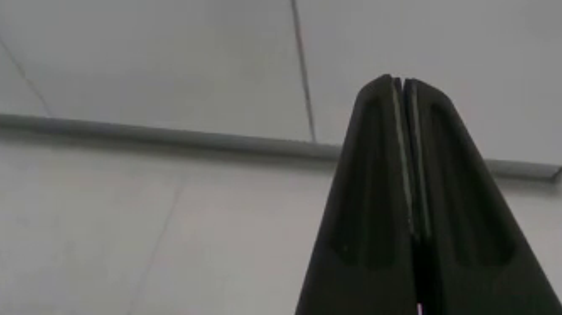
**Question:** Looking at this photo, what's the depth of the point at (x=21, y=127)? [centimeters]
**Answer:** 100.3 centimeters

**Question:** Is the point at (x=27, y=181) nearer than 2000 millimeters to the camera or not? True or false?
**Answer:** True

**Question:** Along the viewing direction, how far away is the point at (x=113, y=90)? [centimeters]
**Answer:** 77.7 centimeters

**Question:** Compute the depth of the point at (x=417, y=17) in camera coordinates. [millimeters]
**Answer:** 556 millimeters

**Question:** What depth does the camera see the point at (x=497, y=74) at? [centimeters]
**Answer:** 60.1 centimeters

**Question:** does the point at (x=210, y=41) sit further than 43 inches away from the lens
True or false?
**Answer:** False

